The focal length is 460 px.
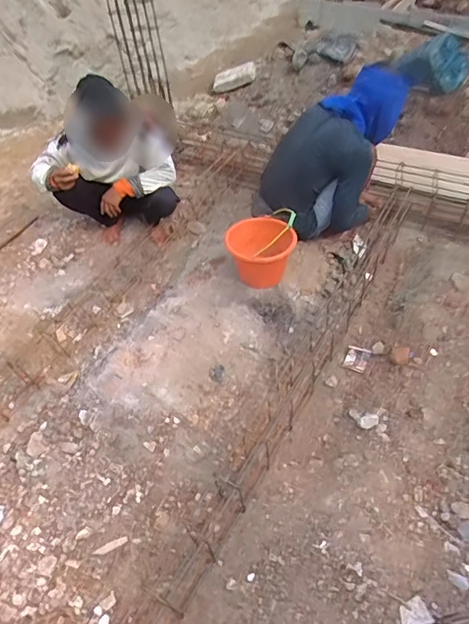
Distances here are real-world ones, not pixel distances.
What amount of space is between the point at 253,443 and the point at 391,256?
3.537 ft

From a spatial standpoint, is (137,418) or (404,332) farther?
(404,332)

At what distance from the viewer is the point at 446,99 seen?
219.6 centimetres

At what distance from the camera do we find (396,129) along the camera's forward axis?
2320mm

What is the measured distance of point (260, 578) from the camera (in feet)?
4.278

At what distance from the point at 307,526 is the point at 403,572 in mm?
274

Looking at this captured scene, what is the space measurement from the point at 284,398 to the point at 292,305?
1.185 ft

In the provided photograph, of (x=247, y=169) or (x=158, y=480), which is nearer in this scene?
(x=158, y=480)

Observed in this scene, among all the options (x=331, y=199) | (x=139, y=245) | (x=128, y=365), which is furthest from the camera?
(x=139, y=245)

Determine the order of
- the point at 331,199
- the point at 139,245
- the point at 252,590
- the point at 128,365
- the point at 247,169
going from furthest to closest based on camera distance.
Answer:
1. the point at 247,169
2. the point at 139,245
3. the point at 331,199
4. the point at 128,365
5. the point at 252,590

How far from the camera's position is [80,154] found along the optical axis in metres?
1.884

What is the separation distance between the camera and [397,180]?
217.4 cm

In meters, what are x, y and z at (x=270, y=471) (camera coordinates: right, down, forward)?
(0.116, 0.512, 1.499)

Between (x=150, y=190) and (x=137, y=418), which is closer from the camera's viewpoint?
(x=137, y=418)

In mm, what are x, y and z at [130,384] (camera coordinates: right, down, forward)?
(-357, 248, 1601)

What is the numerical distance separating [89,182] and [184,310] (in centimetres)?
69.8

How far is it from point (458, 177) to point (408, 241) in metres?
0.388

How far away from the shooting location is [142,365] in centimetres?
163.9

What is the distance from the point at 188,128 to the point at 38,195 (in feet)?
3.163

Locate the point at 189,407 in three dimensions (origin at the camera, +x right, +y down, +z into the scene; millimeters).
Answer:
(-150, 320, 1567)

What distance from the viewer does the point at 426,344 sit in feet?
5.465

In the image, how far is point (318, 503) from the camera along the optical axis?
138.8 centimetres

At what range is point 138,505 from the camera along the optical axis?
139.9 centimetres
